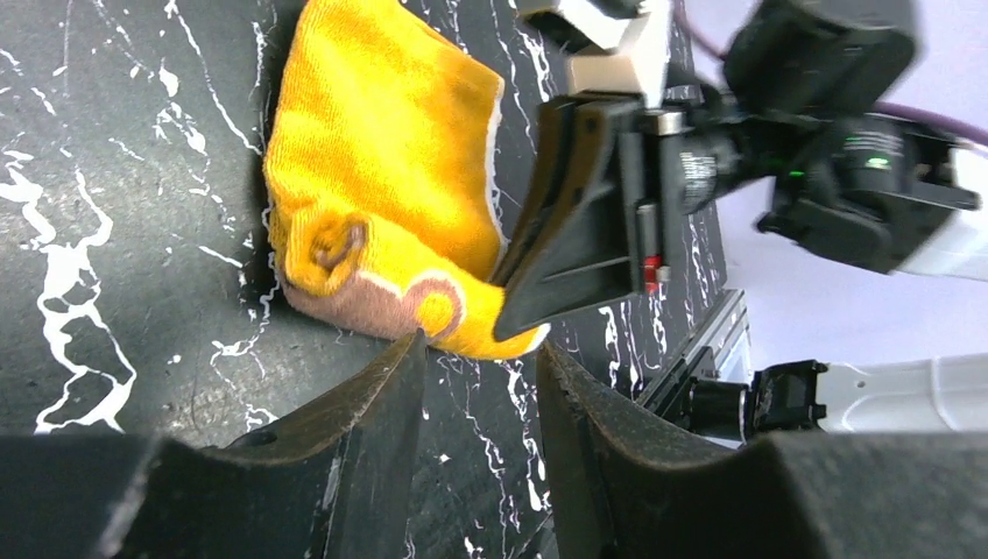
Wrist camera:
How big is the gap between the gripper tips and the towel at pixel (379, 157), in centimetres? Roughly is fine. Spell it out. twelve centimetres
